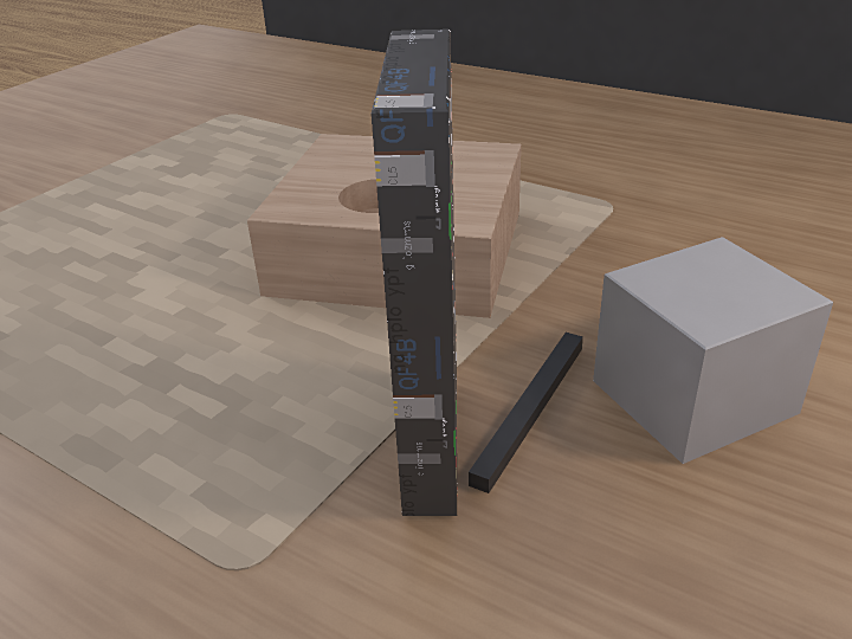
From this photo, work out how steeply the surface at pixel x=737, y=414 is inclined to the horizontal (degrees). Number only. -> 90
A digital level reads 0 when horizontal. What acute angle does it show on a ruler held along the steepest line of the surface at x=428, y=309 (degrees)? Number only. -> 90
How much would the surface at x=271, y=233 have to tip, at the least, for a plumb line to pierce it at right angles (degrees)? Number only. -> 90
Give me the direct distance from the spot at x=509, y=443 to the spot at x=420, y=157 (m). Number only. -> 0.17
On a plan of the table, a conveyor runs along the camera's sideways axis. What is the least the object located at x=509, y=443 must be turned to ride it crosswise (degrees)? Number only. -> 30
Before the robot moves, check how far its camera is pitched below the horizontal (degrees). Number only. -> 35
